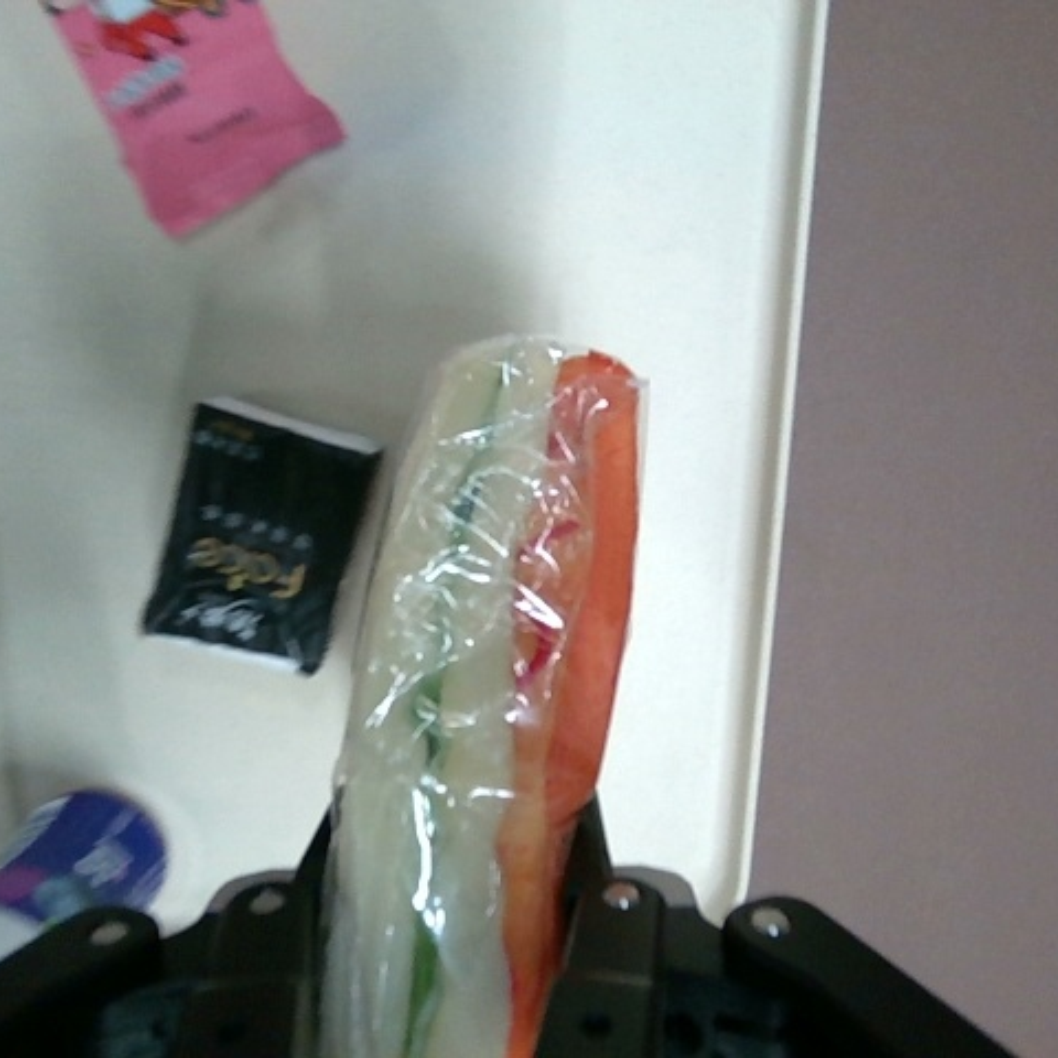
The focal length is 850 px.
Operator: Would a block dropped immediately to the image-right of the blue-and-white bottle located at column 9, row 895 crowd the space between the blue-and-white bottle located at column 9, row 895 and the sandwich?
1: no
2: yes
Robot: 2
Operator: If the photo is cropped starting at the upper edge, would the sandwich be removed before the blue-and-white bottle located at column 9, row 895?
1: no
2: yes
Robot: 2
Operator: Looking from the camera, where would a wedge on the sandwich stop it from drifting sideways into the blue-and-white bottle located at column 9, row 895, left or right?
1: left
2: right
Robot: 1
